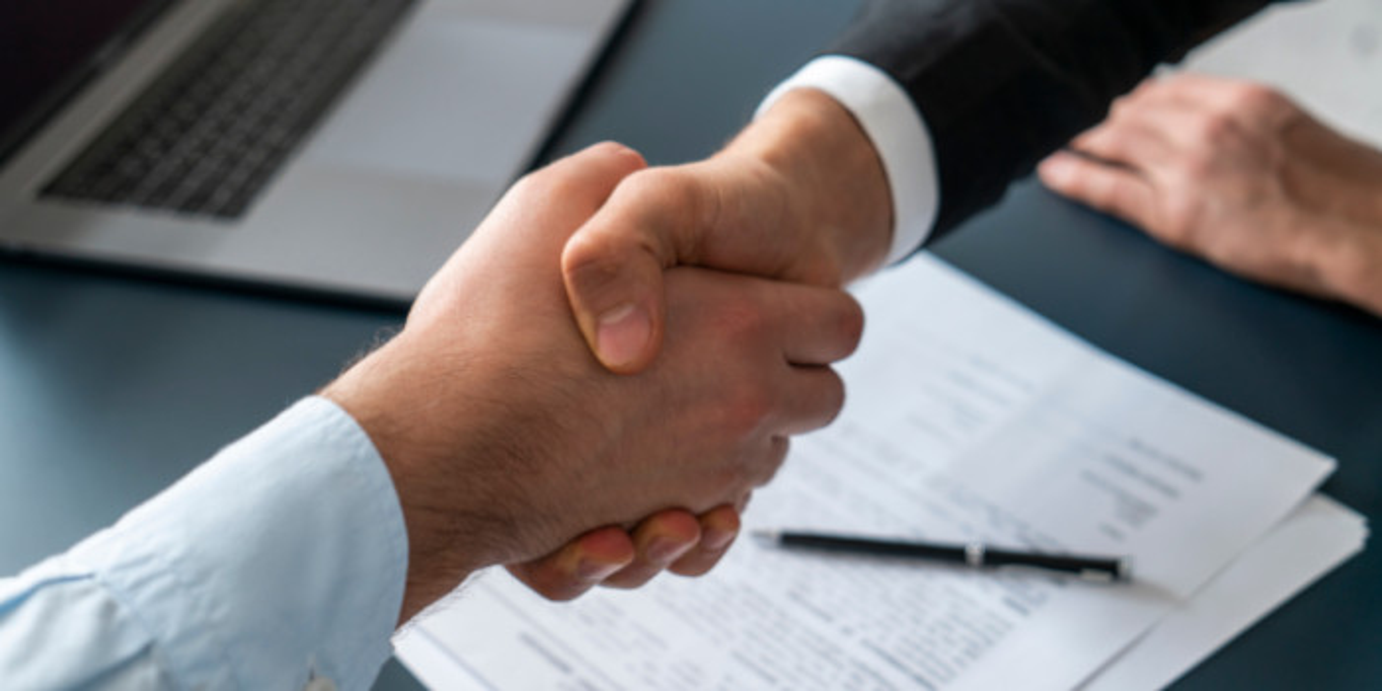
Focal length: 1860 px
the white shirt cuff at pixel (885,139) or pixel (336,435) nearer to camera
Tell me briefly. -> Pixel (336,435) is nearer the lens.
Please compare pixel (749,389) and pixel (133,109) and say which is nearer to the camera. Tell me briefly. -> Looks like pixel (749,389).
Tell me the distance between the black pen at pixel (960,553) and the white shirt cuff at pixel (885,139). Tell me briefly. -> Straight line: 16.2 centimetres.
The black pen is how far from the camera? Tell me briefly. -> 61.4 centimetres or so.
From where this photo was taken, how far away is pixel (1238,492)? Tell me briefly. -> It's 63.3 centimetres away.
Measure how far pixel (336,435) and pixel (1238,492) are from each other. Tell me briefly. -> Estimated: 30.3 centimetres.
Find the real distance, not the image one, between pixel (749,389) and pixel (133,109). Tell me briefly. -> Roughly 33.3 centimetres.
